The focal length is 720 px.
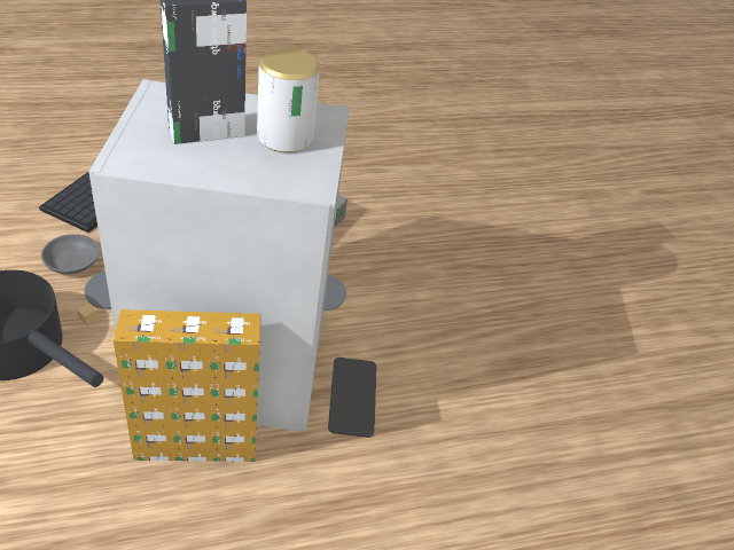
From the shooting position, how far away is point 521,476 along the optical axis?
116.8 centimetres

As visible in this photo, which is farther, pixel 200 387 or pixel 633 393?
pixel 633 393

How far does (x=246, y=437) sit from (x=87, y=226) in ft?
2.07

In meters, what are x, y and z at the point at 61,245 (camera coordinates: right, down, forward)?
(-0.601, -0.058, 1.385)

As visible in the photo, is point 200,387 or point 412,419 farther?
point 412,419

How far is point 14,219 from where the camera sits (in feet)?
4.72

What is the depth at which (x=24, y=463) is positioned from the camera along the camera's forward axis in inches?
41.69

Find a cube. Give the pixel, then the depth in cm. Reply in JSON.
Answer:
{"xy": [87, 314], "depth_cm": 125.3}

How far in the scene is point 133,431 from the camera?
3.398ft

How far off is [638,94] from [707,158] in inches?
12.84

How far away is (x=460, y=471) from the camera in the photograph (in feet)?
3.80

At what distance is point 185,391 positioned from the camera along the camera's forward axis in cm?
98.0

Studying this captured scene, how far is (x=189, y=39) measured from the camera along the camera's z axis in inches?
32.06

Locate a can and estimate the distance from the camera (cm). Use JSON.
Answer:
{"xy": [287, 100], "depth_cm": 86.2}

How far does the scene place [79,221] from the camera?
56.69 inches

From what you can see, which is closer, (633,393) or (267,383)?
(267,383)

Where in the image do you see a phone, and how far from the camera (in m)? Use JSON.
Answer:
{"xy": [352, 398], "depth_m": 1.222}

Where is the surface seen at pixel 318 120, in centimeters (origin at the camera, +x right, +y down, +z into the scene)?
(-6.7, -21.0, 98.2)

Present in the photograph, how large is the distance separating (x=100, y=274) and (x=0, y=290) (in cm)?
18.5

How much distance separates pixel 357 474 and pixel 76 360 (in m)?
0.47

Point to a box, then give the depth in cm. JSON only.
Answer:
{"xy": [204, 68], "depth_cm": 84.6}
